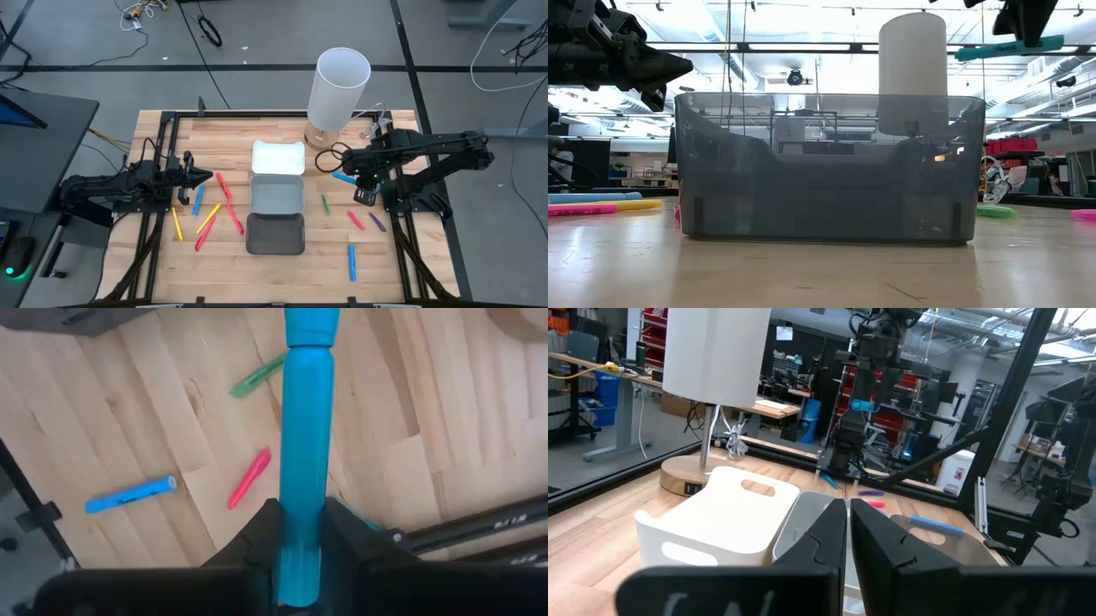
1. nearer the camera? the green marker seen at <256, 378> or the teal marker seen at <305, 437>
The teal marker.
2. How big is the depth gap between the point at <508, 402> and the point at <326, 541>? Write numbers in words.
Twenty-one centimetres.
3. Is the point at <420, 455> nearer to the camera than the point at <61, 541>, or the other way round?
The point at <420, 455>.
